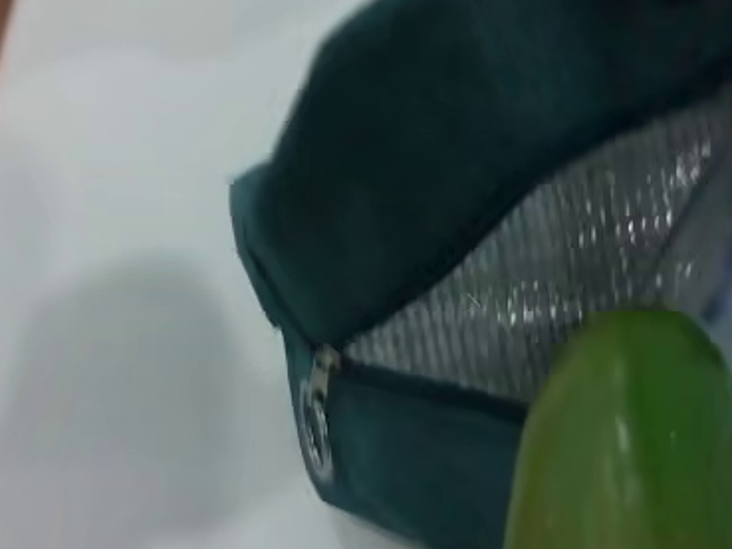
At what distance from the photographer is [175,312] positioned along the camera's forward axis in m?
0.49

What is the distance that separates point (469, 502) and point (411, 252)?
0.06 metres

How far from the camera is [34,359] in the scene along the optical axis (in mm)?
481

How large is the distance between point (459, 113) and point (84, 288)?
10.87 inches

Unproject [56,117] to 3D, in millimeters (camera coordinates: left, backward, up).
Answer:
(145, -571, 73)

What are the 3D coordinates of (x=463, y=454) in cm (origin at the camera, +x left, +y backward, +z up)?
(-2.4, -29.0, -4.4)

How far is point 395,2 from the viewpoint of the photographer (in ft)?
0.86

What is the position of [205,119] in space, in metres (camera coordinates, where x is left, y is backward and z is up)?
(0.074, -0.563, 0.071)

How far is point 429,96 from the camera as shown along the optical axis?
10.53 inches

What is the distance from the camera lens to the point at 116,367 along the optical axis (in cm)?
47.4

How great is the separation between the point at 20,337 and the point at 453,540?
0.25 m

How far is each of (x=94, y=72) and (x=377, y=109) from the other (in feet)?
1.14

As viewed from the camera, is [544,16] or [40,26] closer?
[544,16]

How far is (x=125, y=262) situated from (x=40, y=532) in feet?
0.42

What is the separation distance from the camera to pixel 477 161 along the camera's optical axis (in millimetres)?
268

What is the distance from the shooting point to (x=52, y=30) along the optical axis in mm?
611

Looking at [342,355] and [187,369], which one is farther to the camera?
[187,369]

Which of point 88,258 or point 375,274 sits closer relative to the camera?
point 375,274

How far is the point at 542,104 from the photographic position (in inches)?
10.30

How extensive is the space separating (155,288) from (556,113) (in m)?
0.27

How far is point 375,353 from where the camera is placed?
0.32m
